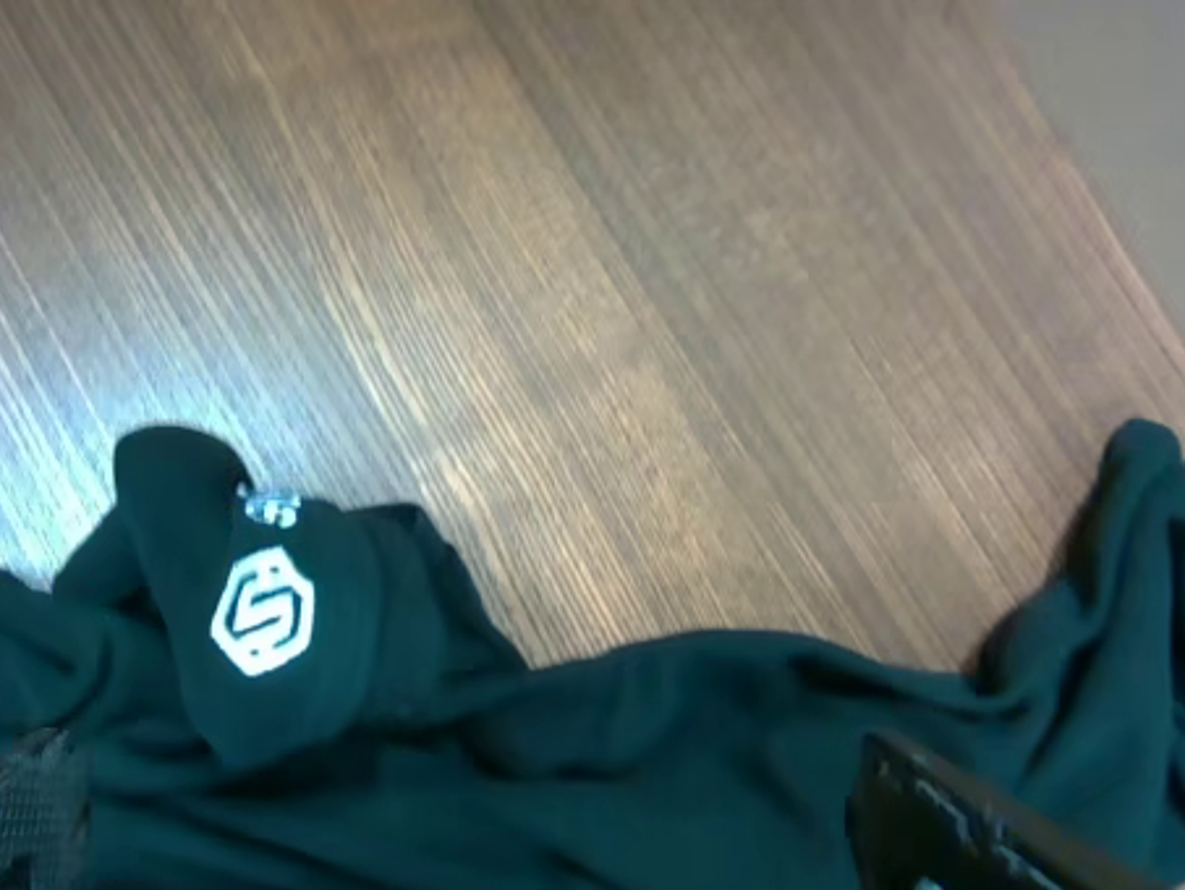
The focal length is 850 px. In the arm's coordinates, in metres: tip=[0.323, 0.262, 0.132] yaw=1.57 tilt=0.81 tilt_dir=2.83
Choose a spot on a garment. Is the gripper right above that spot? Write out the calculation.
Garment: at (364, 783)
Where the gripper would land: (304, 751)
Gap right in the picture ~ 0.015 m
Gap up in the picture ~ -0.007 m
Picture right, in the arm's axes = (cos(yaw), sin(yaw)) = (cos(1.57), sin(1.57)) = (0.001, 1.000)
Picture up, in the arm's axes = (-sin(yaw), cos(yaw)) = (-1.000, 0.001)
Move = gap right * picture right + gap up * picture up = 0.015 * (0.001, 1.000) + (-0.007) * (-1.000, 0.001) = (0.007, 0.015) m
Goal = tip + move = (0.323, 0.262) + (0.007, 0.015) = (0.330, 0.277) m
Distance to move = sqrt(0.007**2 + 0.015**2) = 0.017 m
Lined up (within 0.02 m)? 0.017 < 0.02, so yes
